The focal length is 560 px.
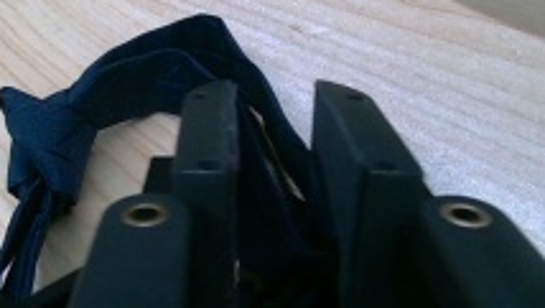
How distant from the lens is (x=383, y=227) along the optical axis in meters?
0.08

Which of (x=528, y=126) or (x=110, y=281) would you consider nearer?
(x=110, y=281)

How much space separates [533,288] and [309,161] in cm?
4.5

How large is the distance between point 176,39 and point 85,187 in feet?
0.11

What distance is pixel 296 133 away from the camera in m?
0.10

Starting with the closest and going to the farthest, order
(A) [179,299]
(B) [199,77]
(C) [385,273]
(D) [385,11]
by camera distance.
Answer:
(A) [179,299]
(C) [385,273]
(B) [199,77]
(D) [385,11]

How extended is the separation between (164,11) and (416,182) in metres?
0.09

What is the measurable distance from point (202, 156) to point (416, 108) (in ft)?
0.20

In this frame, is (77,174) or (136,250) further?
(77,174)

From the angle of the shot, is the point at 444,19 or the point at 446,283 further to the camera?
the point at 444,19

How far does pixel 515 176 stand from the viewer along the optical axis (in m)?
0.11

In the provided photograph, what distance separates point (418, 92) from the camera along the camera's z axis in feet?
0.40

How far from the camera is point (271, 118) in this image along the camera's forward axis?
0.332 feet

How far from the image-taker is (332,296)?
87 millimetres

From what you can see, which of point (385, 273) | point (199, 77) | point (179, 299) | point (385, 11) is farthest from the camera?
point (385, 11)

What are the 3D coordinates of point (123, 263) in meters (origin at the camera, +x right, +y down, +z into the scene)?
(-0.017, 0.012, 0.062)

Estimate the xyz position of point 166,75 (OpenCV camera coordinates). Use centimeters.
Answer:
(-2.1, -1.6, 10.8)

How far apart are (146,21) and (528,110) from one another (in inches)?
3.53

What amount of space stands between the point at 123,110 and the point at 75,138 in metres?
0.01

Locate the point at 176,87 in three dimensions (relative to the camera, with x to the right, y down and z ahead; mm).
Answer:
(-19, -13, 109)

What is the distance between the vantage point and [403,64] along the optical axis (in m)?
0.12

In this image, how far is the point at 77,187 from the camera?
0.324 ft

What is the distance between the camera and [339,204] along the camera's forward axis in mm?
84
